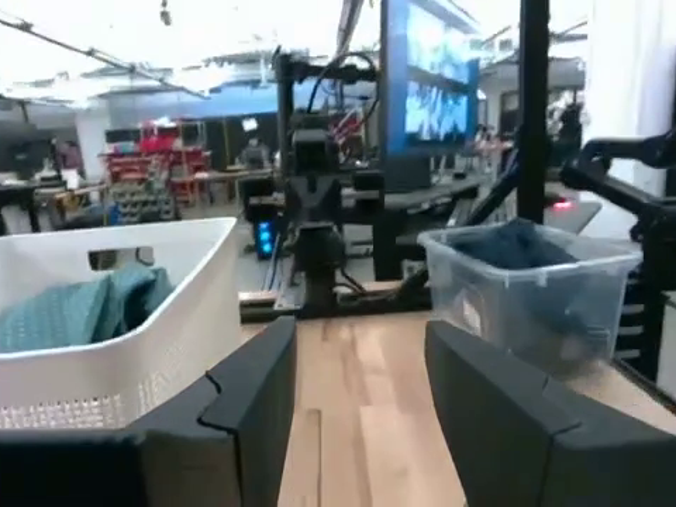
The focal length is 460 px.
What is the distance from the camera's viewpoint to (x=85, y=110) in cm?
464.5

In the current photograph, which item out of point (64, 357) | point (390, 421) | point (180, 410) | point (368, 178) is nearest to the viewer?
point (180, 410)

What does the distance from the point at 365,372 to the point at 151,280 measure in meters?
0.273

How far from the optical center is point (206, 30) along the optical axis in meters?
4.528

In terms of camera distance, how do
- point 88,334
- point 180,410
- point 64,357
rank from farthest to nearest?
point 88,334, point 64,357, point 180,410

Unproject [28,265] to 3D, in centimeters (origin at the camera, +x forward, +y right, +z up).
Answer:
(50.9, -35.8, -1.4)

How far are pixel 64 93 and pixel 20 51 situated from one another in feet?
1.750

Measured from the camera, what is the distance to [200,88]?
4698 millimetres

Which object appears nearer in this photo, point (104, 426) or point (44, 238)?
point (104, 426)

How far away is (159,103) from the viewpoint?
4.709 m

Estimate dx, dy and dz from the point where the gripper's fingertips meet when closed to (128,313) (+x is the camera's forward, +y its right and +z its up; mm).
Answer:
(247, -173, -28)

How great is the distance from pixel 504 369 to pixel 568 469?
23mm

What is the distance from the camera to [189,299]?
30.1cm

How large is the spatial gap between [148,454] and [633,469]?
47 millimetres

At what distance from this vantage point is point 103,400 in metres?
0.210

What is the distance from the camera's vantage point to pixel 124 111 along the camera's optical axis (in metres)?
4.690

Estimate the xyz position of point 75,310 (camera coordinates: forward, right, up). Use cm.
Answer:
(32.6, -19.4, -4.2)

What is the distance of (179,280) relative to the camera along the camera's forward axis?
53.0cm

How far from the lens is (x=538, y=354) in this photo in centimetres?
54.1

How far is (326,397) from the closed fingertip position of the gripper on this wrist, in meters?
0.412

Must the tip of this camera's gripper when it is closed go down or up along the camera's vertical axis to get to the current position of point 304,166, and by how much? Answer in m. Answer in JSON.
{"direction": "up", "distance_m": 0.133}

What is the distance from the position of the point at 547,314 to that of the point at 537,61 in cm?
37.7

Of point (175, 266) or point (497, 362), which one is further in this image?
point (175, 266)

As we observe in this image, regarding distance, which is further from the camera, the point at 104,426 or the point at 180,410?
the point at 104,426

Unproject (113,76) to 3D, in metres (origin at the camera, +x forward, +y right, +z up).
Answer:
(4.593, -2.319, 1.821)

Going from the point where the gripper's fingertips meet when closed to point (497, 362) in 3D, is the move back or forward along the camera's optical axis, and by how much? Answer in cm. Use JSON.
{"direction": "back", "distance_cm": 2.8}

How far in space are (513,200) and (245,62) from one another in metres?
4.501
